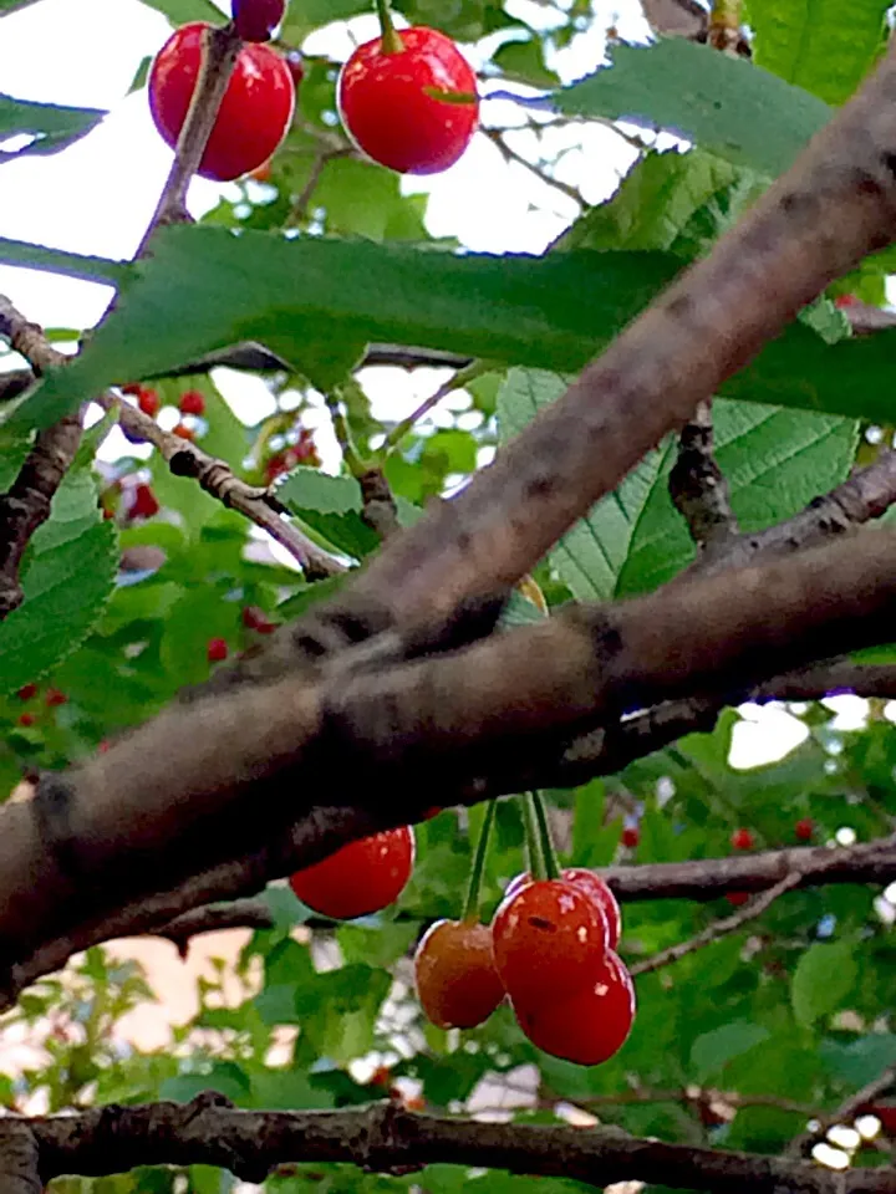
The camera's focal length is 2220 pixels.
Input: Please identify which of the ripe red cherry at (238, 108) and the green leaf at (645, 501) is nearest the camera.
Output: The green leaf.
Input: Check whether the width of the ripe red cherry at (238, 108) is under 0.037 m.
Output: Yes.
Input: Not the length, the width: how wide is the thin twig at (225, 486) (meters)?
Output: About 0.004 m.
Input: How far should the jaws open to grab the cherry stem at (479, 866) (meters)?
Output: About 0.002 m.
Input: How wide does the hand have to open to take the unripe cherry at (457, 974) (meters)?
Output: About 0.012 m.
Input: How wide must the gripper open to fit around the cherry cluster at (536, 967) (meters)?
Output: About 0.031 m.
